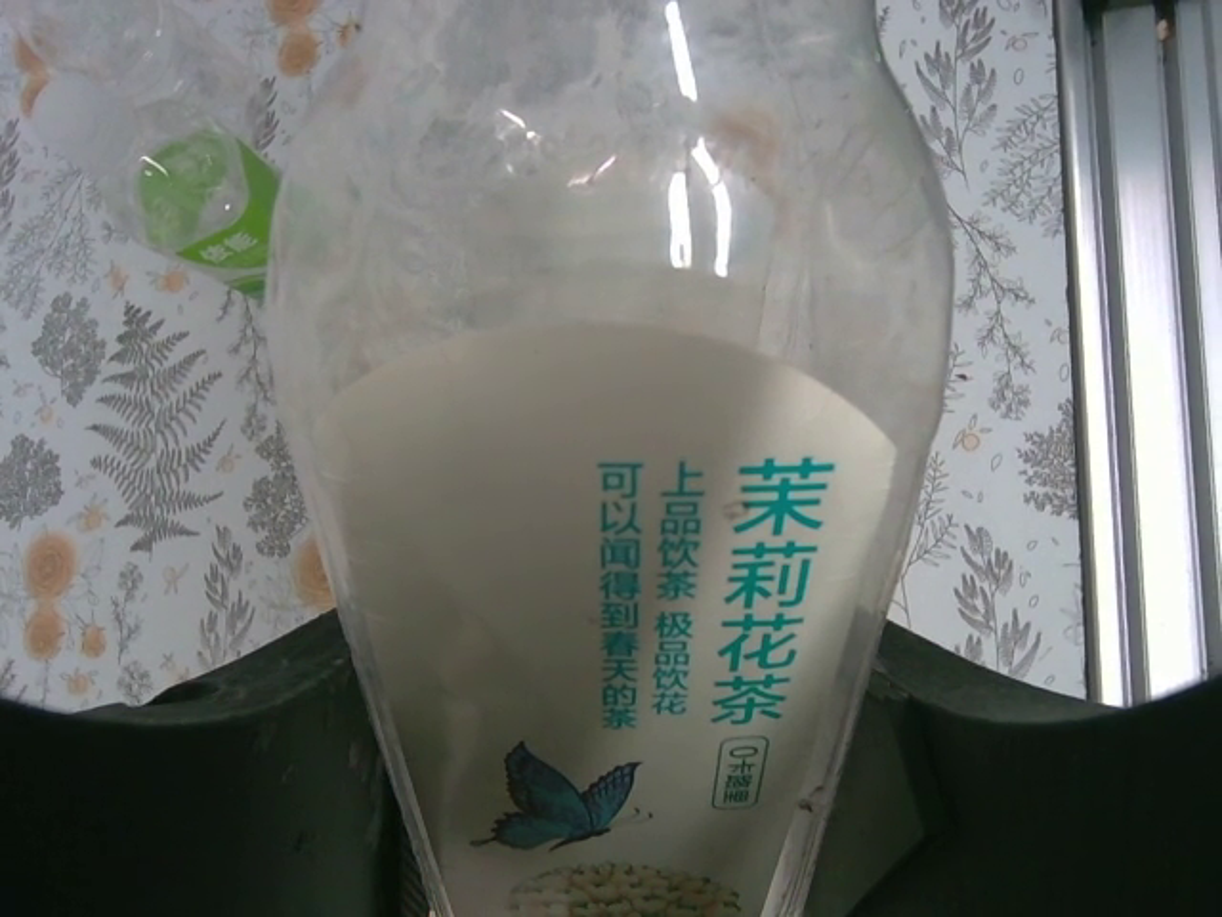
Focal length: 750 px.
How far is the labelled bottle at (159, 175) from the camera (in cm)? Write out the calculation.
Actual size ≈ 6.3 cm
Edge pixels: (131, 234), (192, 108)
Size in pixels = √((192 - 131)² + (234 - 108)²) = 140 px
Depth = focal length · actual size / size in pixels = 750 · 6.3 / 140 = 33.8 cm
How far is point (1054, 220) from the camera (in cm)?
34.9
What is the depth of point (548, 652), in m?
0.063
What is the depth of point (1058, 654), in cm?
32.9
